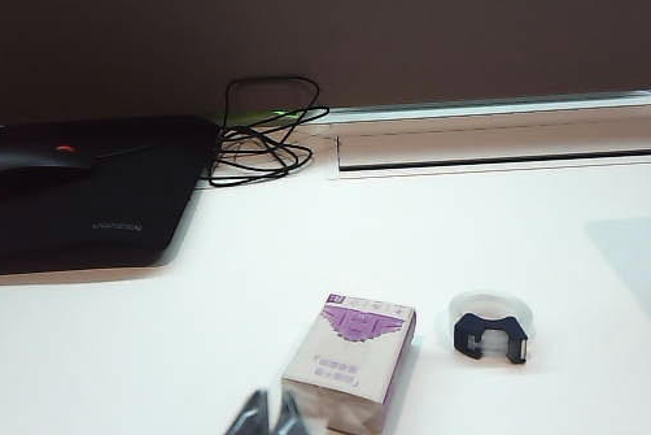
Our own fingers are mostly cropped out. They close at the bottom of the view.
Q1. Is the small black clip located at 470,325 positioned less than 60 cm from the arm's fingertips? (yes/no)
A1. Yes.

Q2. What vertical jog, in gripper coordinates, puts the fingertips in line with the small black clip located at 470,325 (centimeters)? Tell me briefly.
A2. Go 15.9 cm down.

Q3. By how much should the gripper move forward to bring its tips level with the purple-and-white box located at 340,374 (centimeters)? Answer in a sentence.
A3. Along the tool axis, the purple-and-white box located at 340,374 sits beyond the tool tip by 14.5 cm.

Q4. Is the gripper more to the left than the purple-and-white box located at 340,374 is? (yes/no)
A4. Yes.

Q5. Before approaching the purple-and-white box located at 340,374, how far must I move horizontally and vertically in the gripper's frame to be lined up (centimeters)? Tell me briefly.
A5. Move 1.3 cm right and 14.9 cm down.

